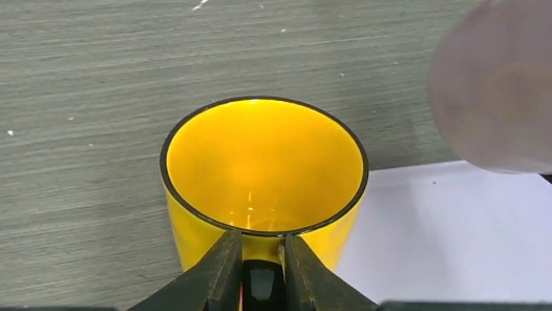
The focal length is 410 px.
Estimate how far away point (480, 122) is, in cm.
17.4
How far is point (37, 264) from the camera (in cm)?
23.8
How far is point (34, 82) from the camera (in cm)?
26.4
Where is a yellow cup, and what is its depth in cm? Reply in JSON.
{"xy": [270, 167], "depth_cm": 20.2}
